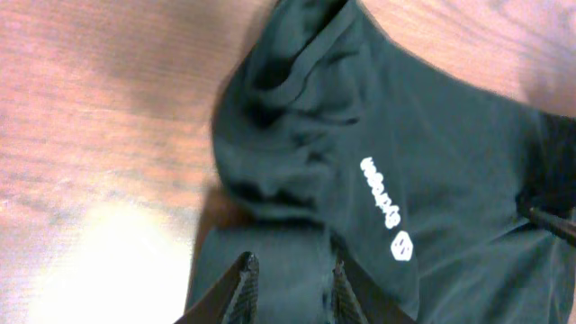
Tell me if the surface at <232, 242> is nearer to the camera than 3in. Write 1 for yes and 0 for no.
0
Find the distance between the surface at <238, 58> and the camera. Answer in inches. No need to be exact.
9
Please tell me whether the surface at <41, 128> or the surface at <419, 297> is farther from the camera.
surface at <419, 297>
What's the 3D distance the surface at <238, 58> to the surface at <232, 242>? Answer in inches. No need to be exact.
5
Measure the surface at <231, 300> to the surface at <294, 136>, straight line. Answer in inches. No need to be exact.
7
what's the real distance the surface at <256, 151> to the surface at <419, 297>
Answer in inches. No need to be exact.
8
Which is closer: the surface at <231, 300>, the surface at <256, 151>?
surface at <231, 300>
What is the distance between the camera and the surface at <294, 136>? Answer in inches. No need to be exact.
9
